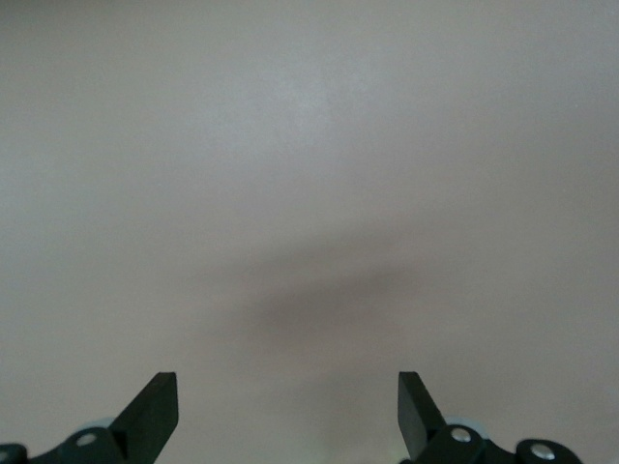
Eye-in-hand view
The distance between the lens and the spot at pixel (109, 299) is 59.6 centimetres.
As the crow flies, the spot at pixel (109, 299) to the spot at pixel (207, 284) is 16.0 centimetres.
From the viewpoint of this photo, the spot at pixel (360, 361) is 61.4 centimetres away.
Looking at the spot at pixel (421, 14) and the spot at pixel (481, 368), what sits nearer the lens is the spot at pixel (421, 14).
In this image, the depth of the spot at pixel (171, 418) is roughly 14.7 centimetres.
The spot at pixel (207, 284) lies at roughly 59.3 centimetres from the camera.
